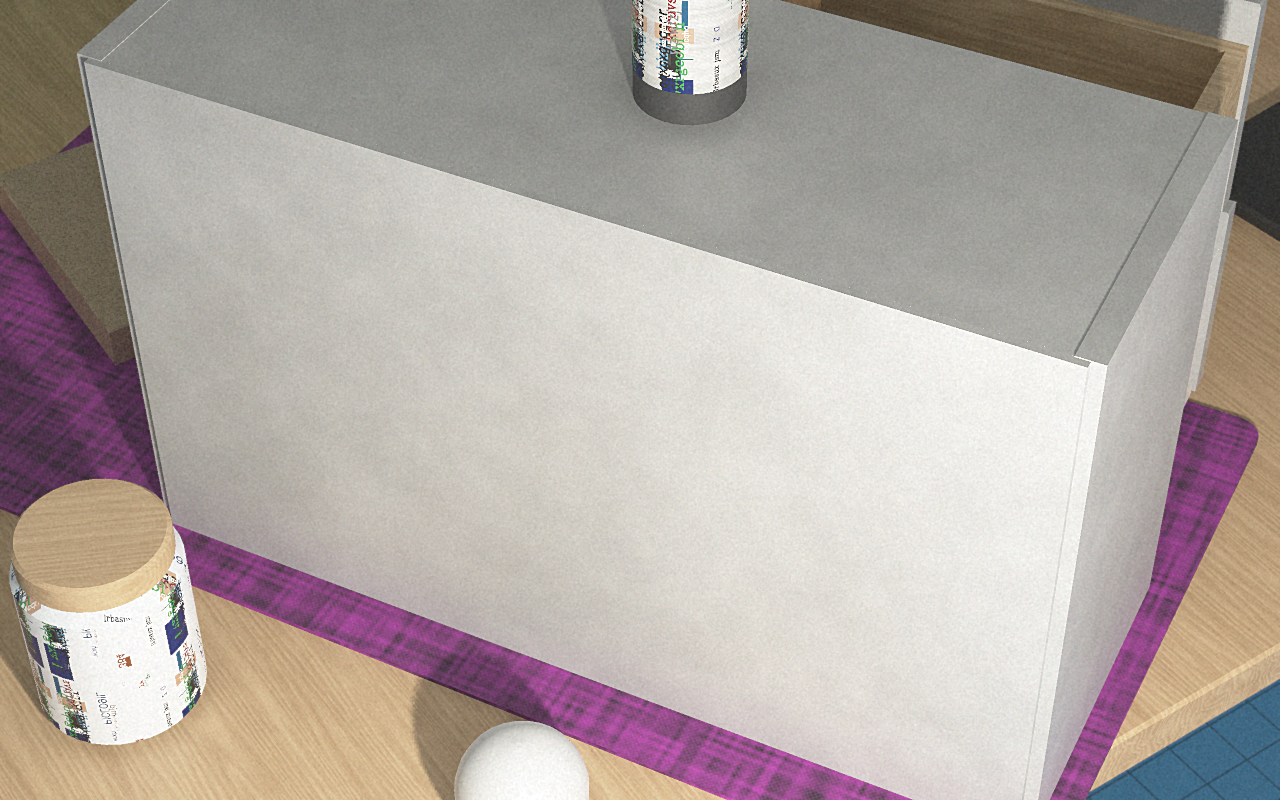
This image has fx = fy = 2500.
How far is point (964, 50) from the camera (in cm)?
102.2
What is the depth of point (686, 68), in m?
0.968
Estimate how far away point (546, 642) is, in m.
1.126
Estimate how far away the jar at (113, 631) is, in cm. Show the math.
True size ≈ 11.7 cm
Endpoints: (76, 482), (140, 739)
Size in the image = √((140 − 76)² + (739 − 482)²) = 265 px
Depth = focal length × true size ÷ size in the image = 2500 × 11.7 ÷ 265 = 110.4 cm
